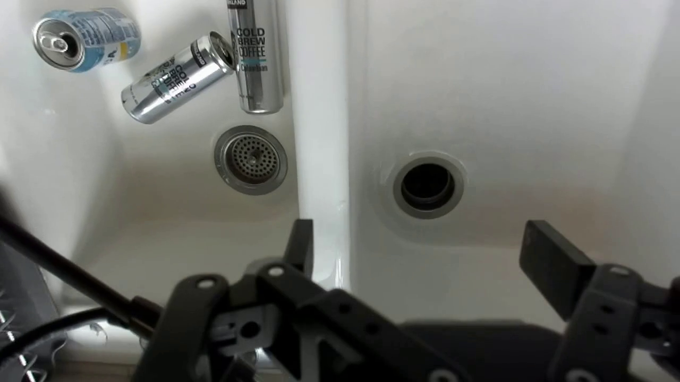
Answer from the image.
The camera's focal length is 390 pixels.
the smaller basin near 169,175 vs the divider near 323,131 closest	divider
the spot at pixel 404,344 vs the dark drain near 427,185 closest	spot at pixel 404,344
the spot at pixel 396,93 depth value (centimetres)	58.2
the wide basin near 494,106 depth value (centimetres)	58.5
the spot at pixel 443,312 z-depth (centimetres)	57.4
